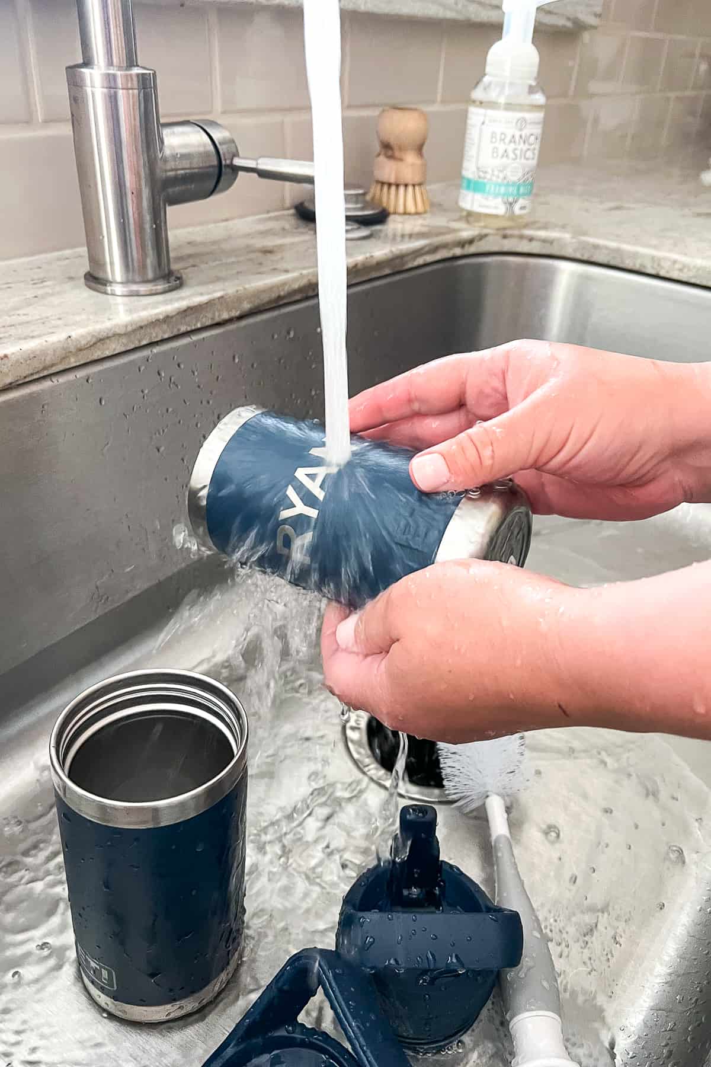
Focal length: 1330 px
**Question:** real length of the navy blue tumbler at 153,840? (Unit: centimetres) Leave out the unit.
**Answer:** 13.7

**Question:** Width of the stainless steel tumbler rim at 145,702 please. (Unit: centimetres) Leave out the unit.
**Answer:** 8.1

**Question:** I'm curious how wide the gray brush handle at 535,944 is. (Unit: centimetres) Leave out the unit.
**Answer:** 2.3

